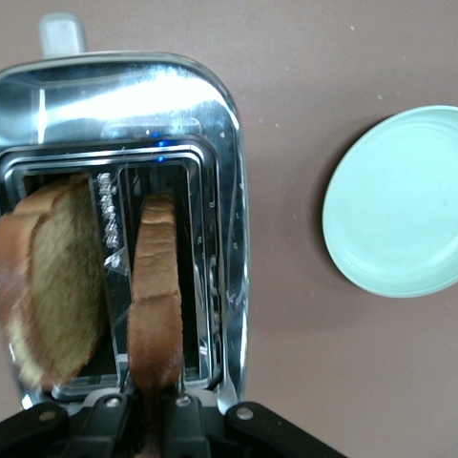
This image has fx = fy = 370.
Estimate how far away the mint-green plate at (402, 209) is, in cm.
39.6
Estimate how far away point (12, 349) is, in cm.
17.2
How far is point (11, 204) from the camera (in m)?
0.20
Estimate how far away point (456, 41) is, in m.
0.35
